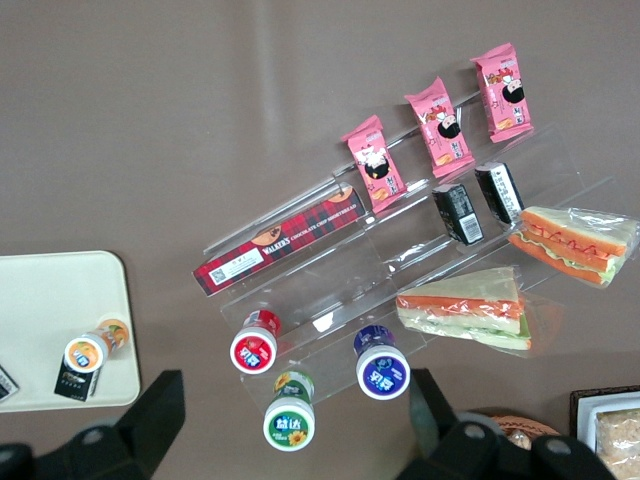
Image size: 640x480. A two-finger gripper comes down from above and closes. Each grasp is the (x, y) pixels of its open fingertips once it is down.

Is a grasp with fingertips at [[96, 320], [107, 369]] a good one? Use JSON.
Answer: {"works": true}

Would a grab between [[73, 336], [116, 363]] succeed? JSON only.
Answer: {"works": true}

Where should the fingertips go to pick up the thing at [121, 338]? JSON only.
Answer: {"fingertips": [[80, 327], [112, 365]]}

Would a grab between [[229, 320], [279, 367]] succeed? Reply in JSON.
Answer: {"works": true}

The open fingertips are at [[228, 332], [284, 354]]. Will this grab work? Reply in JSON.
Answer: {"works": true}

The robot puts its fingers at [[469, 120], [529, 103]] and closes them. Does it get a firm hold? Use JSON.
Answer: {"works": true}

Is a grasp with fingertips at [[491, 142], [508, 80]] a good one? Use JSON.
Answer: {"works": false, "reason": "too_narrow"}

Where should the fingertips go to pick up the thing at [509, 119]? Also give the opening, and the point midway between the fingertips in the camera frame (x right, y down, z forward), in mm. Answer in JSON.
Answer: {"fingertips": [[465, 105], [524, 82]], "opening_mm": 88, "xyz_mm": [241, -207, 541]}

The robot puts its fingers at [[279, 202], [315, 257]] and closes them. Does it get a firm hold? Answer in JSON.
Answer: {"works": true}

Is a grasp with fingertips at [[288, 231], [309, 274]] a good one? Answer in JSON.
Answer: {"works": false, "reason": "finger_hits_object"}

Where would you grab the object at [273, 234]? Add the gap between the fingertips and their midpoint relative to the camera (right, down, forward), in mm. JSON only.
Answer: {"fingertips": [[266, 218], [290, 260]], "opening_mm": 66, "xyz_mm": [-62, -1, 527]}

